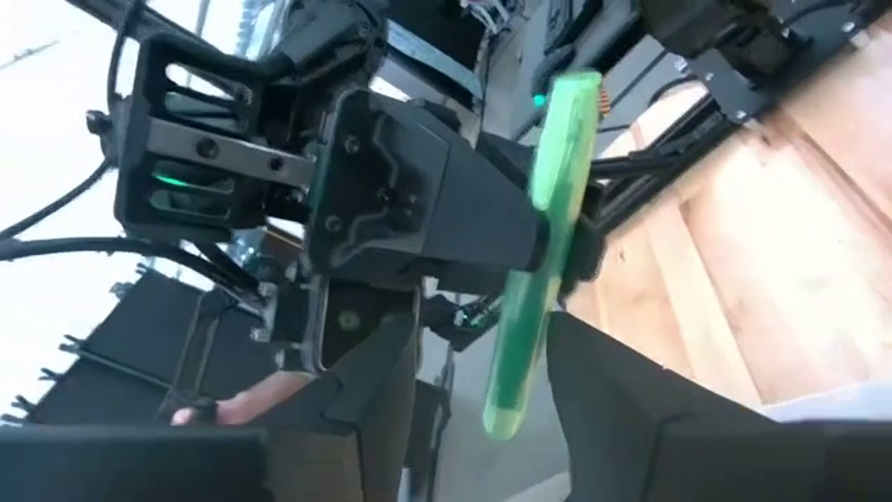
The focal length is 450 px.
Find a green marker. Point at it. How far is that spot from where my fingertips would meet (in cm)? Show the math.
Where the fingertips would meet: pixel (485, 330), depth ≈ 10.9 cm
Green marker: pixel (559, 179), depth ≈ 9.7 cm
Forward = object depth - fingertip depth = 9.7 - 10.9 = -1.2 cm
Right of the fingertips ≈ 1.5 cm
Down from the fingertips ≈ -3.4 cm
Distance = √(forward² + right² + down²) = √((-1.2)² + 1.5² + (-3.4)²) = 3.9 cm
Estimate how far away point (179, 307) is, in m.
2.037
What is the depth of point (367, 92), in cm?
13.2
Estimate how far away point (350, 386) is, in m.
0.067
